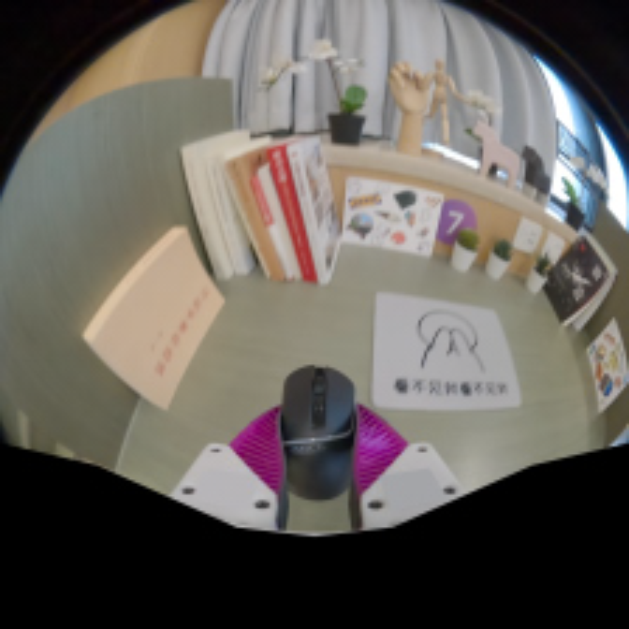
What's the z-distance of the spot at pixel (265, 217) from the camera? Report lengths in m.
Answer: 0.351 m
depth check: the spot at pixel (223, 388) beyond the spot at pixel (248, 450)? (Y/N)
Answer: Y
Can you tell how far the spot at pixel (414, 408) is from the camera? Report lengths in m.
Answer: 0.274 m
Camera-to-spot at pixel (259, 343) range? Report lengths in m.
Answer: 0.344 m
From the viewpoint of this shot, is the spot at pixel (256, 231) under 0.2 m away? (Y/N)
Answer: N
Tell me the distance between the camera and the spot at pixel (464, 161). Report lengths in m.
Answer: 0.613 m
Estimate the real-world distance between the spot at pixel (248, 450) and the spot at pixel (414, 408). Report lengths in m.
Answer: 0.241 m
